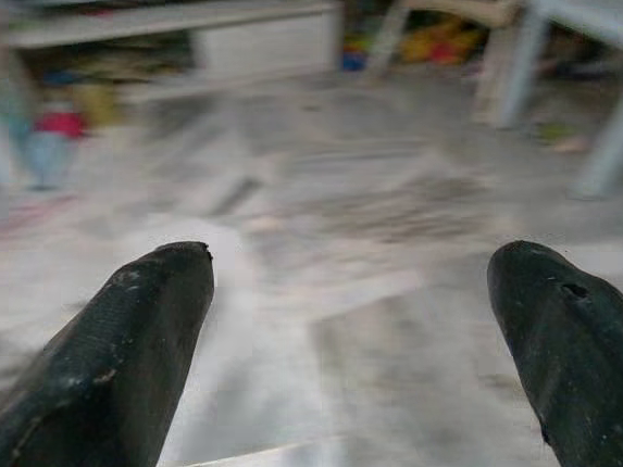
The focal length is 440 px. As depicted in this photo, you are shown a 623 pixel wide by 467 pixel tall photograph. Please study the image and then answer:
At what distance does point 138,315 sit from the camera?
2.62 inches

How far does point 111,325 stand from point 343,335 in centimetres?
93.3

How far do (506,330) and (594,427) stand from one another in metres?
0.029

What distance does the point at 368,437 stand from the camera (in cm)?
82.5

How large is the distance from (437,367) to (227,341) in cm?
44.7

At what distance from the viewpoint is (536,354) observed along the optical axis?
7.9 cm

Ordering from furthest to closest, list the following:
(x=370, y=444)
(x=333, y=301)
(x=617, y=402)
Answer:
(x=333, y=301), (x=370, y=444), (x=617, y=402)

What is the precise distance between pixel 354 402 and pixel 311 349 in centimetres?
14.4

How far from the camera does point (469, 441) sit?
2.689 ft

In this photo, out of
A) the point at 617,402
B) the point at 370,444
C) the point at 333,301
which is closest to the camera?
the point at 617,402

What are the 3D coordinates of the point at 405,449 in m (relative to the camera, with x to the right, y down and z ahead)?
(0.173, 0.398, 0.812)

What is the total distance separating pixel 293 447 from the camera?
81.5 centimetres

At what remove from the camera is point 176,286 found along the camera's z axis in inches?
3.09

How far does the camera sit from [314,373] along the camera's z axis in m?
0.910

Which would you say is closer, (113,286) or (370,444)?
(113,286)

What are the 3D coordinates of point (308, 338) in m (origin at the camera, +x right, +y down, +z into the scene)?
(-0.007, 0.228, 0.966)

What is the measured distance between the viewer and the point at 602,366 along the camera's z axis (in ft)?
0.202

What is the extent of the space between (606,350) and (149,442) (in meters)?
0.070

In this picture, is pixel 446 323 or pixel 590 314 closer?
pixel 590 314

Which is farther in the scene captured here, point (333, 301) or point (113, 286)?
point (333, 301)

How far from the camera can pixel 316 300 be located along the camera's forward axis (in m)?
1.037

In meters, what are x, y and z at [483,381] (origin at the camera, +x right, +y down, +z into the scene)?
(0.348, 0.300, 0.886)

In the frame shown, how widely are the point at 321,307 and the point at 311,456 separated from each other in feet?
1.050
